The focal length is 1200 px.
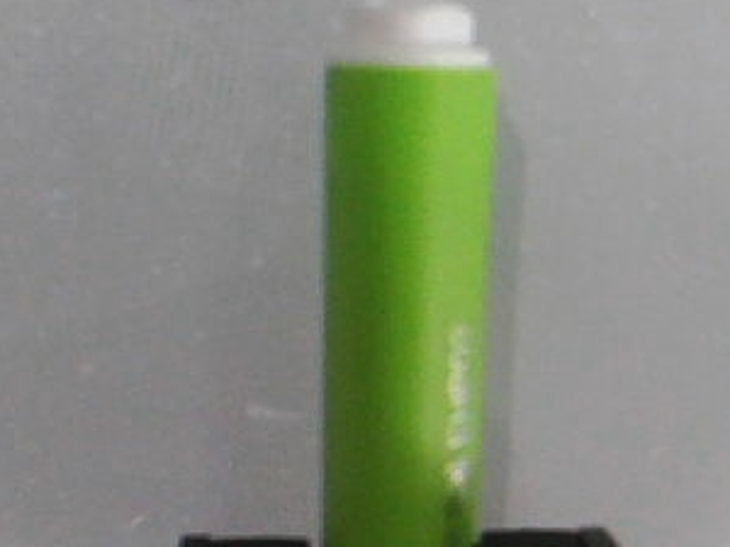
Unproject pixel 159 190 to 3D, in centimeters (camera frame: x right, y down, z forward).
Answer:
(-2.0, -0.8, 11.9)

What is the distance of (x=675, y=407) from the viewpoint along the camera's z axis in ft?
0.391

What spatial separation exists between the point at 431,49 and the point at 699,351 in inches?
1.72

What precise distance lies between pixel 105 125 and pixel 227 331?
0.024m

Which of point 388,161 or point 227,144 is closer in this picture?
point 388,161

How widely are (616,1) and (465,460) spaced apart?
4.5 centimetres

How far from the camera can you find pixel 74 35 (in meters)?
0.117

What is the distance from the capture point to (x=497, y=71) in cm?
11.4

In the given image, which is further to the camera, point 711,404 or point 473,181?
point 711,404

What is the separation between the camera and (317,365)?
12.2 centimetres

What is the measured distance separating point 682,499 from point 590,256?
2.7 centimetres

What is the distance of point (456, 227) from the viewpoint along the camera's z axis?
0.097m

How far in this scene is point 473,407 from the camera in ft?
0.337

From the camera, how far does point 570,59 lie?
0.114m

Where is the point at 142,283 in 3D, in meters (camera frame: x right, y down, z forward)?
(-0.023, 0.001, 0.121)

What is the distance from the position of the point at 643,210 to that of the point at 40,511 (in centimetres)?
7.0

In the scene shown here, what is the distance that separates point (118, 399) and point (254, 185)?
27 millimetres

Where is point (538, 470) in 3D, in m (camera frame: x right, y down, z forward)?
(0.018, 0.020, 0.122)

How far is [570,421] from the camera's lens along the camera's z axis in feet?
0.395

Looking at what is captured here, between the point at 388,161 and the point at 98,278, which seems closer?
the point at 388,161

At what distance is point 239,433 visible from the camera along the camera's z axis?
0.123 meters
